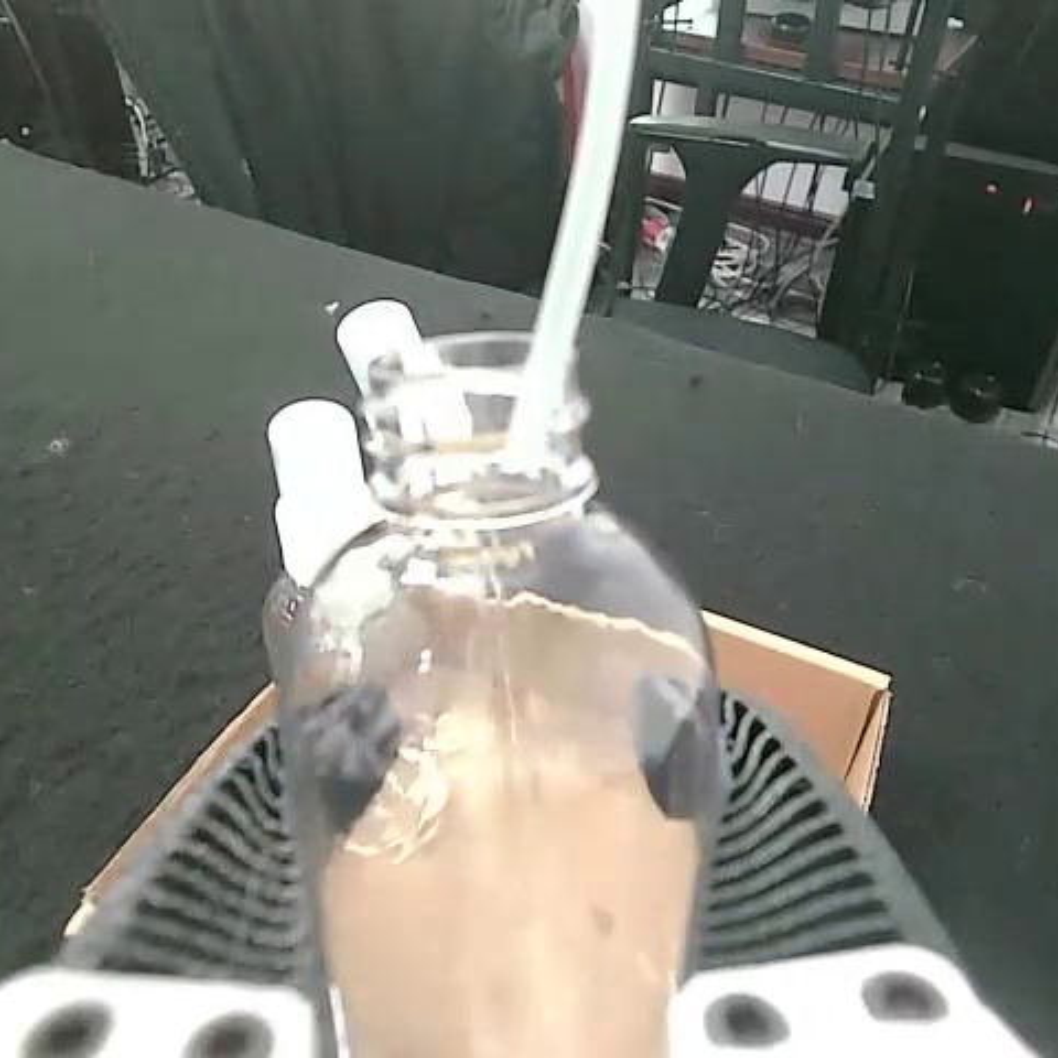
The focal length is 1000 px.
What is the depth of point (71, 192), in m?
0.673
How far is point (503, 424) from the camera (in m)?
0.097
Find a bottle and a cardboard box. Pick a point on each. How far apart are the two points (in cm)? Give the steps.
Bottle: pixel (499, 717), depth ≈ 9.6 cm
Cardboard box: pixel (832, 699), depth ≈ 33.4 cm
Difference across the image ≈ 10.3 cm
Depth difference = 33.4 - 9.6 = 23.8 cm
Straight-line distance = √(difference across the image² + depth difference²) = √(10.3² + 23.8²) = 25.9 cm
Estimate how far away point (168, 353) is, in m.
0.545
